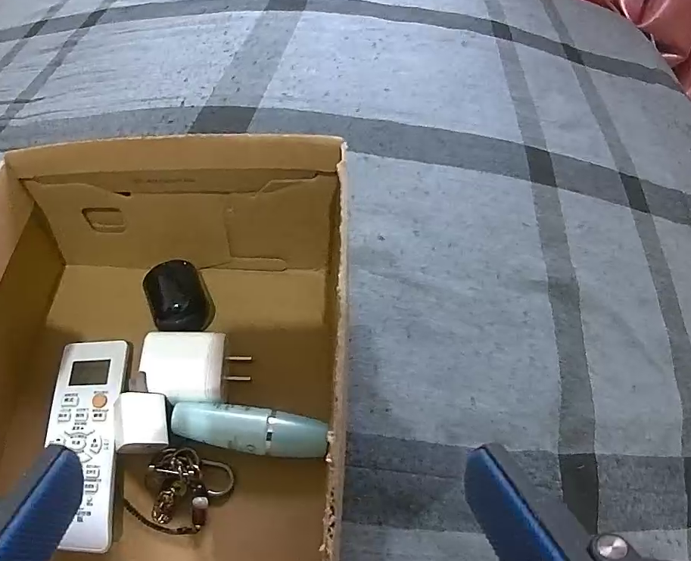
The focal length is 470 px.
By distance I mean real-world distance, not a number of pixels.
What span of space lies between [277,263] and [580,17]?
0.746 meters

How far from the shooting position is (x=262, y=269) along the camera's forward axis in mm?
325

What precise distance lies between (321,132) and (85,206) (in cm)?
22.7

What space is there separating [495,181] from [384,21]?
12.66 inches

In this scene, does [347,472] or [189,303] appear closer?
[347,472]

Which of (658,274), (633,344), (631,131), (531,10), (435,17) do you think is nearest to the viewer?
(633,344)

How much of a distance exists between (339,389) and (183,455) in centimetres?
13.2

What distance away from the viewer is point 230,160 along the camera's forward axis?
248mm

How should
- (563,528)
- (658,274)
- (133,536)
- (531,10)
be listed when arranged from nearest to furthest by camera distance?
(563,528)
(133,536)
(658,274)
(531,10)

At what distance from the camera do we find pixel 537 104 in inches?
19.14

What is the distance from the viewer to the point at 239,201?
0.276 m

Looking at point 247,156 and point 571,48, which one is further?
point 571,48

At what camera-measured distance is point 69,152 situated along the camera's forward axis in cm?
23.7

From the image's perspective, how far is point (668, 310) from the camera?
33.4cm

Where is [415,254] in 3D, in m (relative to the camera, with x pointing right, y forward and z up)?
(0.052, 0.343, 0.019)

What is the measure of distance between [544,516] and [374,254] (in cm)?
26.9

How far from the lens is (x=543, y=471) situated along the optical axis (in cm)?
25.5

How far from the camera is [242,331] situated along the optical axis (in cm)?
29.8

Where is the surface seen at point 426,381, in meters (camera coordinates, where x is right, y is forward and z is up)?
(0.052, 0.286, -0.062)

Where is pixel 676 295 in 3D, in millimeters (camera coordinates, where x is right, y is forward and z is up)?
(303, 344, -7)

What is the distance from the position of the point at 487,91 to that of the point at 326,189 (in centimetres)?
32.7

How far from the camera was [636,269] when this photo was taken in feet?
1.170
